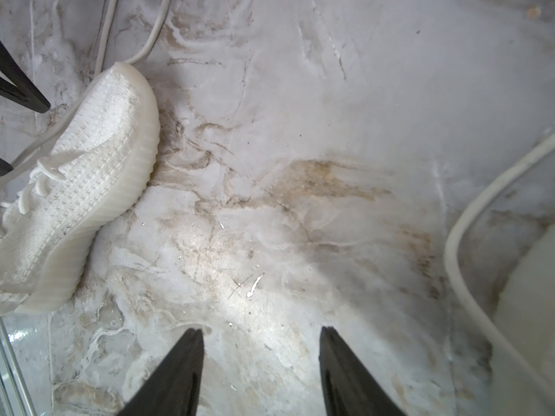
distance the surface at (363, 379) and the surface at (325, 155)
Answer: Close to 10.1 centimetres.
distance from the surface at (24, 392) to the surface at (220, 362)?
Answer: Roughly 29.5 centimetres in a straight line.
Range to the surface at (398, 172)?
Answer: The camera is 12.4 centimetres from the surface at (398, 172).
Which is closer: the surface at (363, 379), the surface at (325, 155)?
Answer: I'd say the surface at (363, 379).
